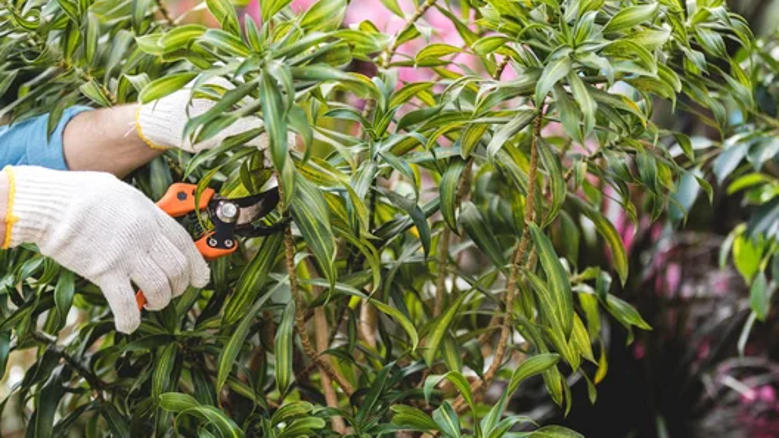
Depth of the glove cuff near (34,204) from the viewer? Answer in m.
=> Estimated at 1.301m.
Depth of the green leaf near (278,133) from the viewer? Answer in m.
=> Estimated at 1.127m.
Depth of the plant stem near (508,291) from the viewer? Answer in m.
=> Estimated at 1.338m.
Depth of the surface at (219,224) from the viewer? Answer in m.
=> Estimated at 1.326m.
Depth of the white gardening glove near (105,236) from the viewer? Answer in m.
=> Estimated at 1.301m.
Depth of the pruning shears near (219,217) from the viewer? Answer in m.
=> Estimated at 1.321m.
